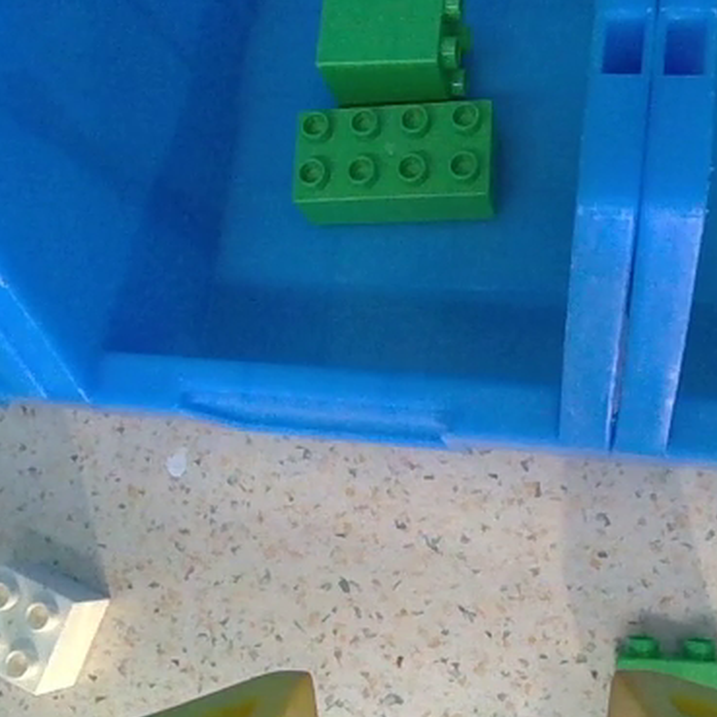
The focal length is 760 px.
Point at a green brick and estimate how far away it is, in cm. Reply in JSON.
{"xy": [414, 162], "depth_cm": 23.6}
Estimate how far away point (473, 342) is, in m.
0.24
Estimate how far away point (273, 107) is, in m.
0.27
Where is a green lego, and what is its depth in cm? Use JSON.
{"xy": [700, 663], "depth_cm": 20.7}
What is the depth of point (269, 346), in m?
0.26
